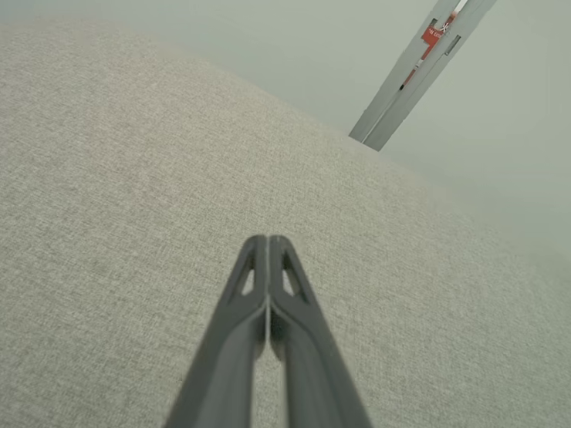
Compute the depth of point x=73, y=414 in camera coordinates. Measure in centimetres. 13.2 centimeters.
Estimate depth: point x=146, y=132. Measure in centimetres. 26.6 centimeters.
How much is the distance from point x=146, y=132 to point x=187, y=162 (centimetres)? 3.9 centimeters.
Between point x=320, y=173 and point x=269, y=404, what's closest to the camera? Point x=269, y=404.
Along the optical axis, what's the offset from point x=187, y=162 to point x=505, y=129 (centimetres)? 47.7 centimeters.
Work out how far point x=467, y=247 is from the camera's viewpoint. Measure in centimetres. 36.3 centimeters.
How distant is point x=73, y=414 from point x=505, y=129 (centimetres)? 81.4 centimeters.
